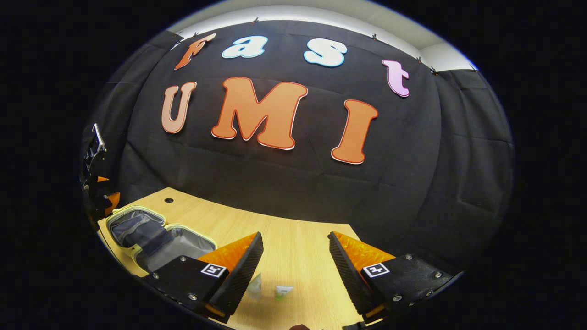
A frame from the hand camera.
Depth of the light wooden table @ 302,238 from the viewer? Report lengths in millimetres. 542 millimetres or so.
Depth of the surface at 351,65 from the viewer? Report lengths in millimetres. 458 millimetres or so.
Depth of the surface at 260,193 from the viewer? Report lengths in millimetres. 635 millimetres or so.
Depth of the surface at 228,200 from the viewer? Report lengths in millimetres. 649 millimetres or so.
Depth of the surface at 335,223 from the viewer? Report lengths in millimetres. 684 millimetres or so.
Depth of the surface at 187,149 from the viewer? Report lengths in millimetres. 571 millimetres or so.
